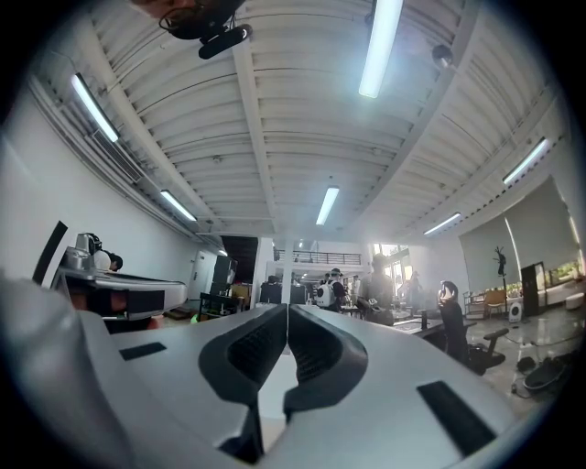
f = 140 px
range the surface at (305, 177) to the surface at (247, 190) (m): 1.14
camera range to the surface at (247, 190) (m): 2.52
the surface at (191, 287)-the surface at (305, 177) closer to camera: surface at (305, 177)
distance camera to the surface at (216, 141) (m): 1.52
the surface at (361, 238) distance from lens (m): 3.91
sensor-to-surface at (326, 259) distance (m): 6.96
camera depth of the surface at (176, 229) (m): 3.60
